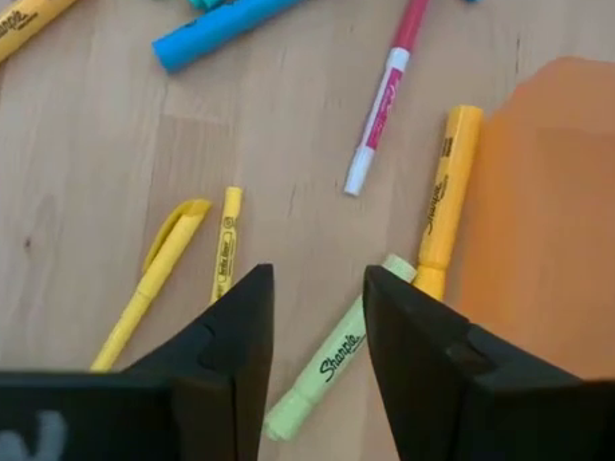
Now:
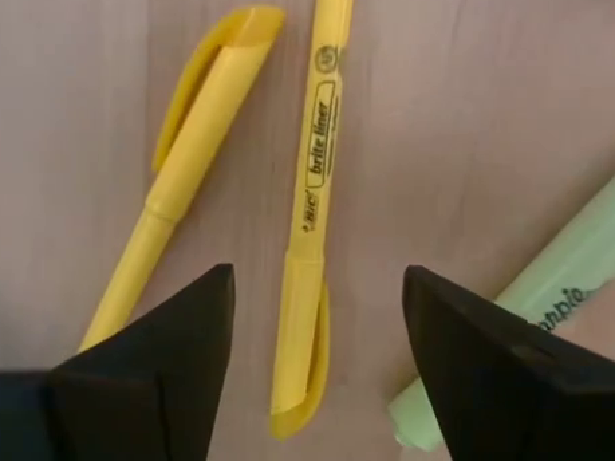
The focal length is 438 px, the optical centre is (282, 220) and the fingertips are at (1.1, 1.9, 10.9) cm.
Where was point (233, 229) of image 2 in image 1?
[181, 305]
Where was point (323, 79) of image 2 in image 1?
[226, 231]
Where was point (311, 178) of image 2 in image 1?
[220, 277]
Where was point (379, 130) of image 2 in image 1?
[255, 256]
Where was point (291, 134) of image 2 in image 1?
[211, 256]
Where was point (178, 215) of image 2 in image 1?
[153, 295]
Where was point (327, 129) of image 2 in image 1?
[228, 254]
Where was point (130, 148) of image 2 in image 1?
[131, 261]
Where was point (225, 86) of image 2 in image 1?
[181, 233]
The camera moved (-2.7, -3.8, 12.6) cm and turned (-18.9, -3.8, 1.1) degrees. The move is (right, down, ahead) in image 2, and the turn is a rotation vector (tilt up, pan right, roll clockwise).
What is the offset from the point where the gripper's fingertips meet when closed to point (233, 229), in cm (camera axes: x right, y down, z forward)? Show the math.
Match in image 1: (181, 305)
Lens distortion: small
Without the rotation = (181, 305) rotated by (18.9, 3.8, -1.1) degrees = (212, 161)
Parallax in y = 161 - 229 = -68 px
Pixels from centre = 161 - 220 = -59 px
Depth = (focal length * move down - pixels from centre * move ahead) / parallax = (438 * (-3.8) - (-59) * 12.6) / (-68) = (-1664.4 - (-743.4)) / (-68) = -921 / (-68) = 13.5 cm
Right of the camera = (x - centre x) * depth / focal length = (233 - 282) * 13.5 / 438 = -1.5 cm
Down from the camera = (y - centre y) * depth / focal length = (229 - 220) * 13.5 / 438 = 0.3 cm
From the fingertips = (right, down, depth) - fingertips = (-1.5, 0.3, 13.5) - (1.1, 1.9, 10.9) = (-2.6, -1.6, 2.6) cm
If I closed now, would that point be between the fingertips? no
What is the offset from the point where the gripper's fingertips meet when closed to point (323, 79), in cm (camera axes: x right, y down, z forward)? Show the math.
Match in image 1: (226, 231)
Lens distortion: small
Without the rotation = (226, 231) rotated by (18.9, 3.8, -1.1) degrees = (252, 83)
Parallax in x = 252 - 323 = -71 px
Pixels from centre = 252 - 282 = -30 px
Depth = (focal length * move right - pixels from centre * move ahead) / parallax = (438 * (-2.7) - (-30) * 12.6) / (-71) = (-1182.6 - (-378)) / (-71) = -804.6 / (-71) = 11.3 cm
Right of the camera = (x - centre x) * depth / focal length = (323 - 282) * 11.3 / 438 = 1.1 cm
Down from the camera = (y - centre y) * depth / focal length = (79 - 220) * 11.3 / 438 = -3.6 cm
From the fingertips = (right, down, depth) - fingertips = (1.1, -3.6, 11.3) - (1.1, 1.9, 10.9) = (0.0, -5.5, 0.4) cm
If I closed now, would that point be between the fingertips? no
